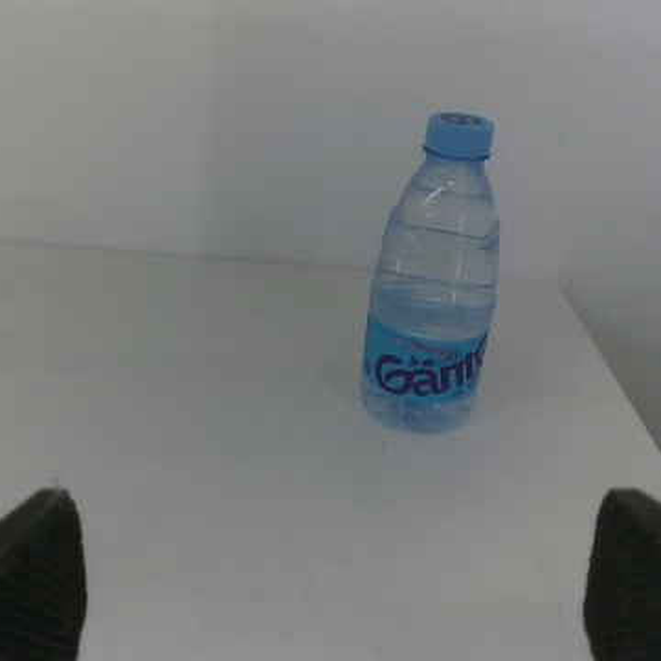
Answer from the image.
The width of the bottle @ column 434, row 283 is 2.3 in.
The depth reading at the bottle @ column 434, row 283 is 16.0 in.
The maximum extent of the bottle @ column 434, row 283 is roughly 6.4 in.
